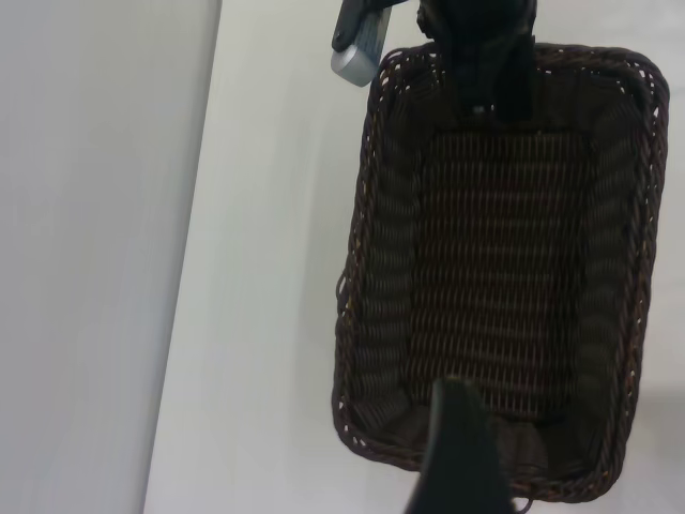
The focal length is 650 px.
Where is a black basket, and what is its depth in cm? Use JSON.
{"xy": [503, 269], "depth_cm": 55.8}
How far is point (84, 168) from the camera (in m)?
0.558
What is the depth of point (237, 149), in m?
0.722
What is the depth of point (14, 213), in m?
0.489
